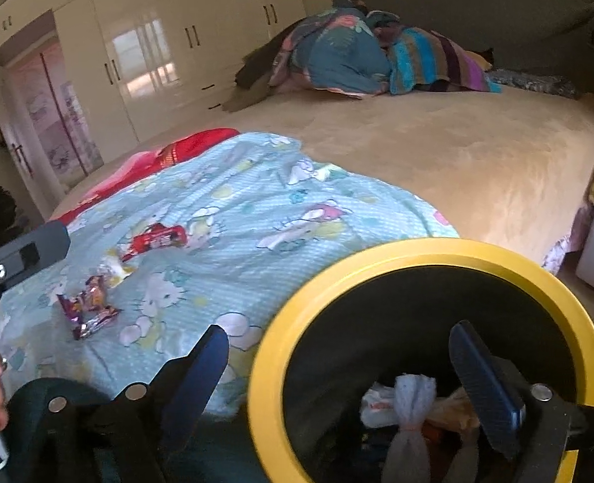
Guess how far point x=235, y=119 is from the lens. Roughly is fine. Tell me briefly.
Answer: Somewhere near 1324 millimetres.
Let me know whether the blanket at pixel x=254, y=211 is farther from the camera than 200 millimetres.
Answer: yes
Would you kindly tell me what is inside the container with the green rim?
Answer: The container's rim is yellow, not green, and there are knotted plastic bags inside it.
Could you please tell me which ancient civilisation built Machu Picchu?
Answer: The Inca
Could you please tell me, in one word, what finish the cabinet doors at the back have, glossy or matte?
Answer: Glossy
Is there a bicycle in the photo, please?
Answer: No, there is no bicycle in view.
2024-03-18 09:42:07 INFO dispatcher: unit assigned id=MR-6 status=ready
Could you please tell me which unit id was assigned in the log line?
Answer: MR-6
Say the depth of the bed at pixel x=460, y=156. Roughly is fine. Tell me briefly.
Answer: I'd estimate 472 millimetres.
